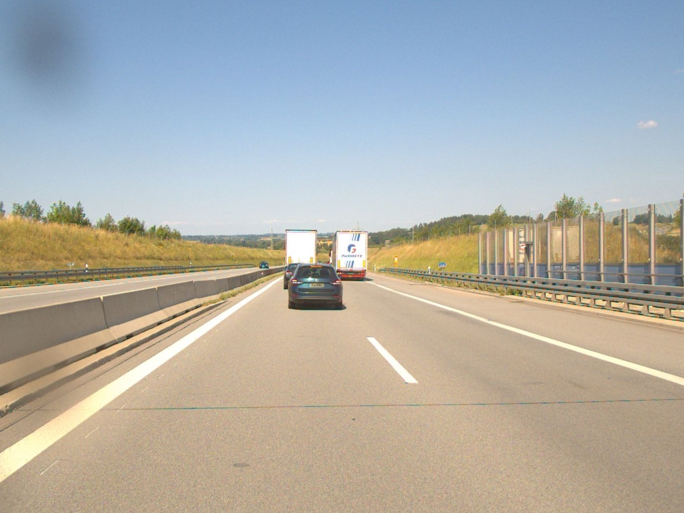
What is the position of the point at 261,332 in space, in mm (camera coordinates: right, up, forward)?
(-1722, -1555, 16002)

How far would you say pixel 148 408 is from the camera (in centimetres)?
770

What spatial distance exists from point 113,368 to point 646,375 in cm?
746

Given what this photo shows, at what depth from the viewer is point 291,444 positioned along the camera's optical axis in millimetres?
6215

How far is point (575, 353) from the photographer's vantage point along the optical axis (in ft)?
43.2

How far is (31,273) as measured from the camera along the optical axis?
47923 mm

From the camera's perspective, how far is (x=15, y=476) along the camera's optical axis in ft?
17.1

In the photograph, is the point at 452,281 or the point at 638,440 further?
the point at 452,281

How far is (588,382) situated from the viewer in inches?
384

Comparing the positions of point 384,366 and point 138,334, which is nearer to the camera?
point 384,366

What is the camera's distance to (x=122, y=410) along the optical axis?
7.52 meters

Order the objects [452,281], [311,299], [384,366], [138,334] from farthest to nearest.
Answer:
[452,281], [311,299], [138,334], [384,366]

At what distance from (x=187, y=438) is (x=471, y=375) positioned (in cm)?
515

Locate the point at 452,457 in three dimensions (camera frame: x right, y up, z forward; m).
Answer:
(0.88, -1.53, 6.00)

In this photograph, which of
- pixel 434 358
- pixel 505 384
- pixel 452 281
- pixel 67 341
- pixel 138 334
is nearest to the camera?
pixel 505 384

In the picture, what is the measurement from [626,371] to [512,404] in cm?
333

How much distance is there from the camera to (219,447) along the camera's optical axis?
20.0 feet

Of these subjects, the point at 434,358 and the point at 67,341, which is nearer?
the point at 67,341

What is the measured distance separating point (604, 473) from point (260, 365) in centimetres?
614

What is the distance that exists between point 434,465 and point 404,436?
103 centimetres

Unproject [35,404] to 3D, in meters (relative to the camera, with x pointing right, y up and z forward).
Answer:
(-3.20, -1.48, 7.74)

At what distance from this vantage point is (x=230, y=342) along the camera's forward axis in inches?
555

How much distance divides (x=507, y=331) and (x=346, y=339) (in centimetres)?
442
